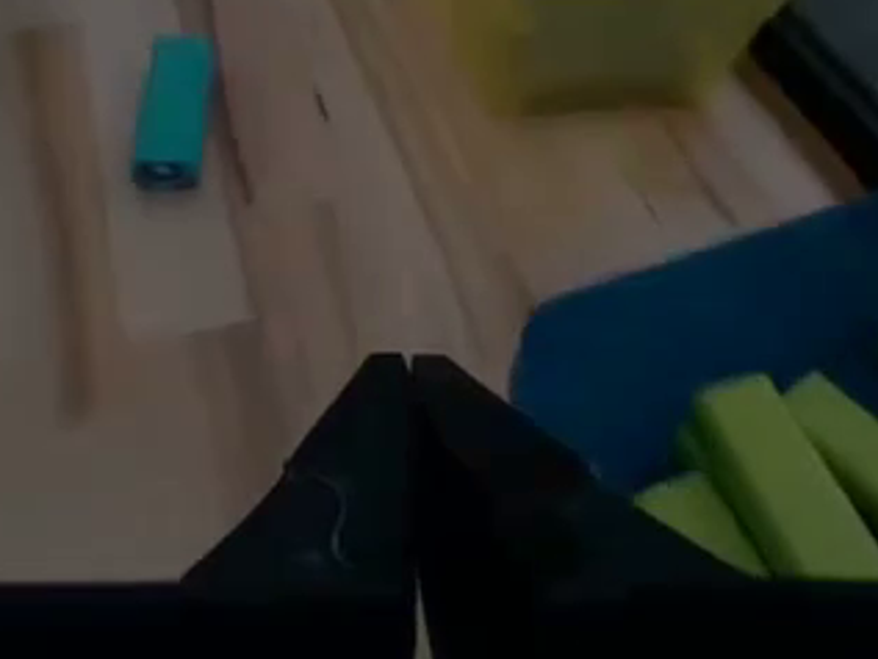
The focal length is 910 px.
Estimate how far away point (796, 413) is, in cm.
26.8
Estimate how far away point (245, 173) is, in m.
0.347
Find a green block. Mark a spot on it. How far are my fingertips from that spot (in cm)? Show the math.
Where the fingertips would meet: at (408, 397), depth ≈ 10.9 cm
Green block: at (765, 463), depth ≈ 24.0 cm
Forward = object depth − fingertip depth = 24.0 − 10.9 = 13.1 cm
Right of the fingertips ≈ 10.9 cm
Down from the fingertips ≈ 4.0 cm
Total distance = √(forward² + right² + down²) = √(13.1² + 10.9² + 4.0²) = 17.5 cm
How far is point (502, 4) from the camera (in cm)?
34.0
